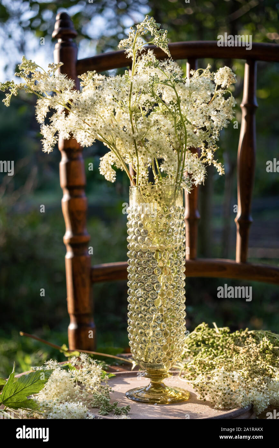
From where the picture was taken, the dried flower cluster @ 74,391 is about 711 millimeters away.
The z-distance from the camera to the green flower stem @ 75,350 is 880 millimeters.
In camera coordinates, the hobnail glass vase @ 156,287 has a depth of 710 millimeters.
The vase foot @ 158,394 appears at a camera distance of 728 millimeters.
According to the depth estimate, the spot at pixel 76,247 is 924 millimeters from the camera.
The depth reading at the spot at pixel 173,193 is 708 millimeters.
